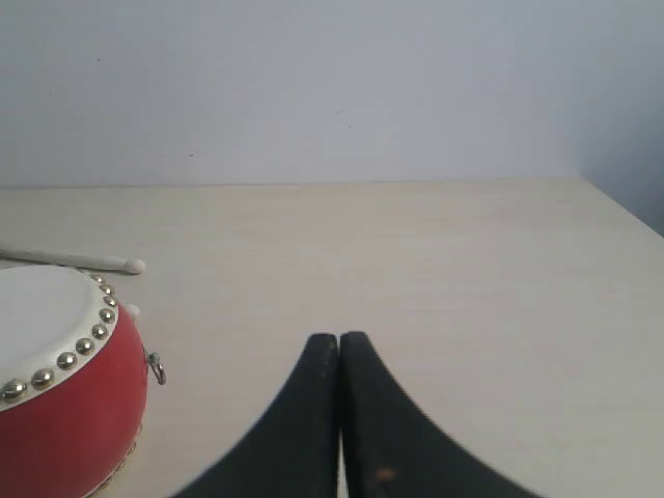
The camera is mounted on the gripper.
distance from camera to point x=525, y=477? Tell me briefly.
Roughly 31.1cm from the viewpoint.
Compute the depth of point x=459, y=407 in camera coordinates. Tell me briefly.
Looks like 35.7cm.
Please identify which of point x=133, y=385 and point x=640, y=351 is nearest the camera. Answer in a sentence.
That would be point x=133, y=385.
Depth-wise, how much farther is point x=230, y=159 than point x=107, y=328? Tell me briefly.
By about 39.4cm.
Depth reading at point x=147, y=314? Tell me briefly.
Somewhere near 45.0cm.
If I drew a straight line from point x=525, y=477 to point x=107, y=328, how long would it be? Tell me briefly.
Looks like 26.0cm.
